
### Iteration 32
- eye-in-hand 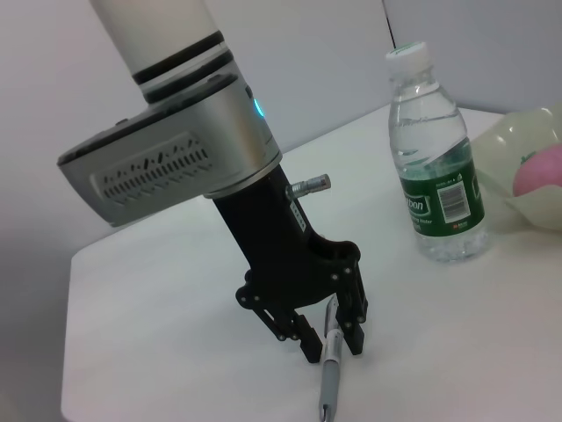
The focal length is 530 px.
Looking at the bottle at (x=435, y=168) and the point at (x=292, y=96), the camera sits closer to the bottle at (x=435, y=168).
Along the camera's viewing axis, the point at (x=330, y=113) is 90.5 centimetres out.
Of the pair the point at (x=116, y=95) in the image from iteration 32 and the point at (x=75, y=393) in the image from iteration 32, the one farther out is the point at (x=116, y=95) in the image from iteration 32.
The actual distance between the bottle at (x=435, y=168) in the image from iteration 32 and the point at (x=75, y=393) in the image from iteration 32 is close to 36.6 centimetres.

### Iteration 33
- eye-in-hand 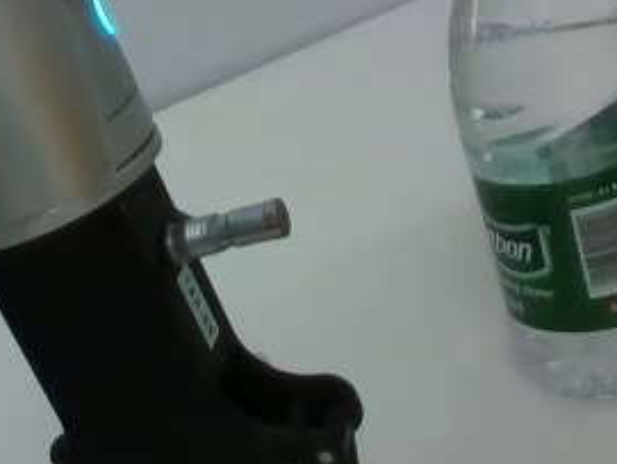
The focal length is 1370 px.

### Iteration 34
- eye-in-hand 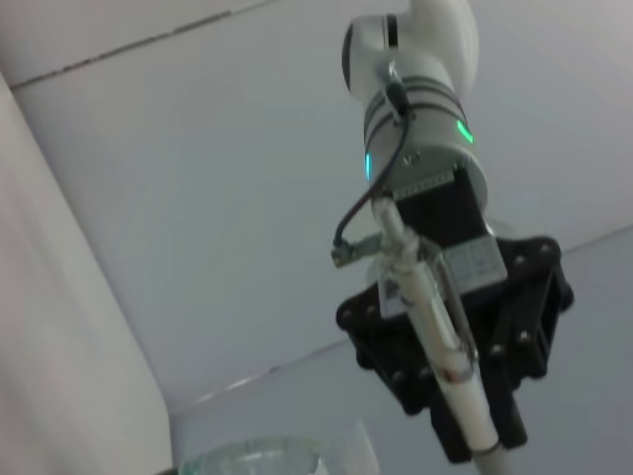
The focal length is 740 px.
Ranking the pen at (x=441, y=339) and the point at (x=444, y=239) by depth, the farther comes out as the point at (x=444, y=239).

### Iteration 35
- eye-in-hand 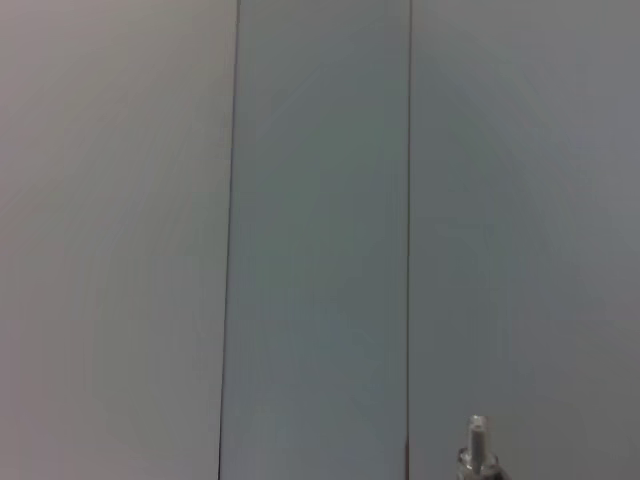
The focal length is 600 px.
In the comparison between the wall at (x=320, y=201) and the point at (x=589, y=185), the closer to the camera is the point at (x=589, y=185).
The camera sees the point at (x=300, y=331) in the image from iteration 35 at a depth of 70.6 centimetres.
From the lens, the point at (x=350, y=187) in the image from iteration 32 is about 67.4 centimetres away.
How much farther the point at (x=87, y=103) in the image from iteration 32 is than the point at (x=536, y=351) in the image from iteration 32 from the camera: 43.1 centimetres.
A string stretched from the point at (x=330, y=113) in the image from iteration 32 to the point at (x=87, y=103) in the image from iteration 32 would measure 38.5 centimetres.
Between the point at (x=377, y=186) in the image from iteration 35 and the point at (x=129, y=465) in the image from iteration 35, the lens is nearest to the point at (x=377, y=186) in the image from iteration 35.
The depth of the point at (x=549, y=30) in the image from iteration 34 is 81.6 centimetres.
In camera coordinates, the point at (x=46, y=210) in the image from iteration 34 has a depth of 67.5 centimetres.
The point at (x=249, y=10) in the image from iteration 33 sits 89.7 centimetres from the camera.
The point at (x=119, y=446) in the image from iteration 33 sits 31.9 centimetres from the camera.
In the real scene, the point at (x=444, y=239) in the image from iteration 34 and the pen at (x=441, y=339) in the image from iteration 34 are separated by 7.9 centimetres, point to point.
